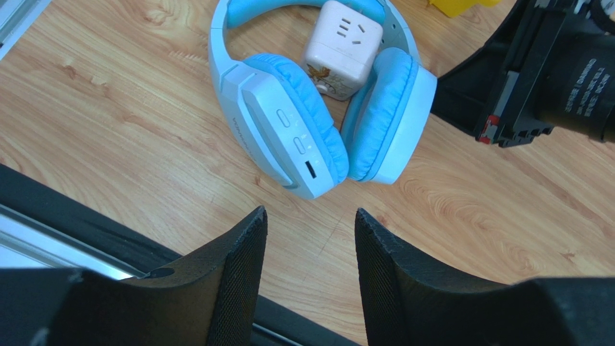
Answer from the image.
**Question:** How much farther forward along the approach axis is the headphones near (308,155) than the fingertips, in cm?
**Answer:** 5

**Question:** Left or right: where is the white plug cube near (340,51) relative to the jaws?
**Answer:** right

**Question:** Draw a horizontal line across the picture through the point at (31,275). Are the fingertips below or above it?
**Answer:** above

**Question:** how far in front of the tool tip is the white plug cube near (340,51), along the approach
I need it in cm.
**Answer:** 14

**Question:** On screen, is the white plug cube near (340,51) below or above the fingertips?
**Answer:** above

